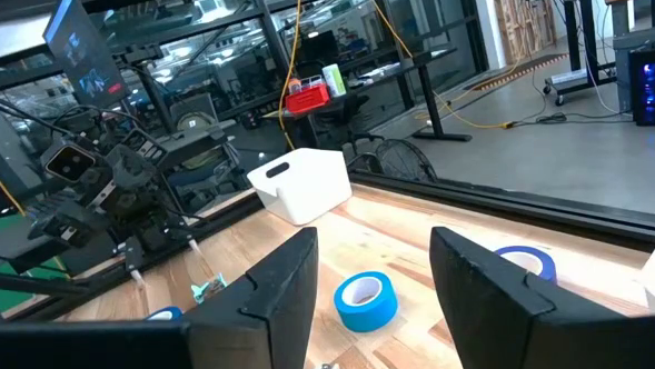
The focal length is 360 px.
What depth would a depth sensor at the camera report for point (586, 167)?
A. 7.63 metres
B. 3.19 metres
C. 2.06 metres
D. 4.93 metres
C.
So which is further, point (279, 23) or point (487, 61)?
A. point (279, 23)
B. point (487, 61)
B.
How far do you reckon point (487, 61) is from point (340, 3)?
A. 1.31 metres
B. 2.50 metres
B.
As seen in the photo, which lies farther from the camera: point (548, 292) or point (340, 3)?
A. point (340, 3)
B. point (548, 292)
A.
